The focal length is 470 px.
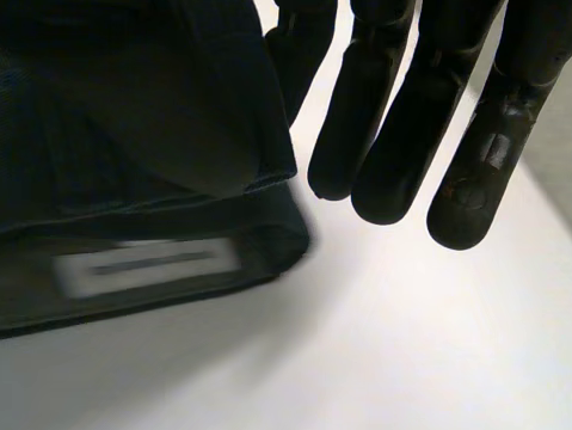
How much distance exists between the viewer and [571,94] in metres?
0.532

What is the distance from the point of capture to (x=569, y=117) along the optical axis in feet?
1.770

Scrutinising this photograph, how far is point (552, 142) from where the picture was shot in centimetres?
55.7

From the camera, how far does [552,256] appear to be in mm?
507
